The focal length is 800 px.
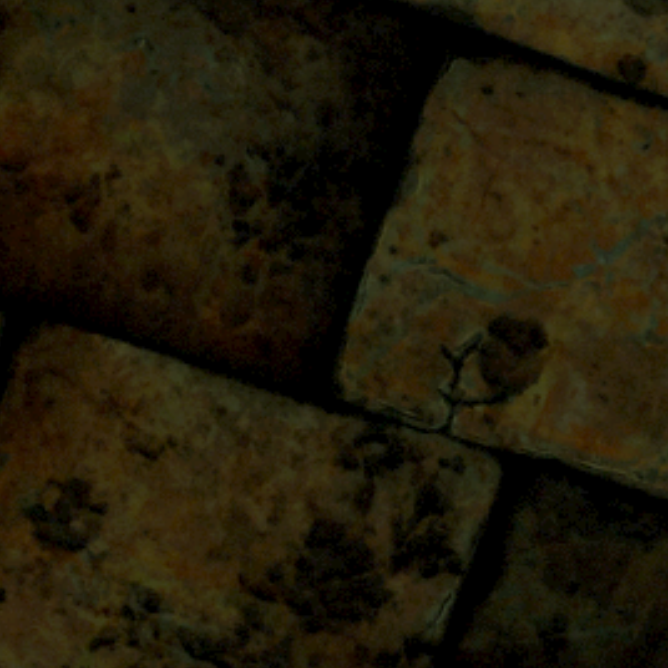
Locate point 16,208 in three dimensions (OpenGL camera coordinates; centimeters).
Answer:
(-52, 21, -125)

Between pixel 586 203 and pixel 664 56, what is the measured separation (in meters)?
0.28

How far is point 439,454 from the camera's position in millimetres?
1417

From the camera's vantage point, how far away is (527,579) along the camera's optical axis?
1.46m

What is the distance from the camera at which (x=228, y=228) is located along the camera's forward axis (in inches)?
52.2

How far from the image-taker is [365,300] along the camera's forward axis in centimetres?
138

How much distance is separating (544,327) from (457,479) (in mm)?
301

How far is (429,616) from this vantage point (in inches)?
56.1

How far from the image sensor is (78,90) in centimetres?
126

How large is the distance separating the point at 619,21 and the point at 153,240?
0.87 m

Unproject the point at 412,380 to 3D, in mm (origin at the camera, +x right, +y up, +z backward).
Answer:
(124, -81, -1402)

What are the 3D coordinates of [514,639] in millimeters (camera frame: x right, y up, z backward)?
(305, -537, -1459)

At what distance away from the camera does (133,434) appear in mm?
1302

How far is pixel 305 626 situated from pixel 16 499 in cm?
54

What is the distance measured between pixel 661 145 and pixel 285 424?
0.80 meters

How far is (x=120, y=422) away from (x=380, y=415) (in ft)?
1.45

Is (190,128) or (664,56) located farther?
(664,56)

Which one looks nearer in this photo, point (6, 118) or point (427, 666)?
point (6, 118)

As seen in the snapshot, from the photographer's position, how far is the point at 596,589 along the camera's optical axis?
1.49 metres

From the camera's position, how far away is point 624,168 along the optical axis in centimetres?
147

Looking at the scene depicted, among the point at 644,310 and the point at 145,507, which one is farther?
the point at 644,310
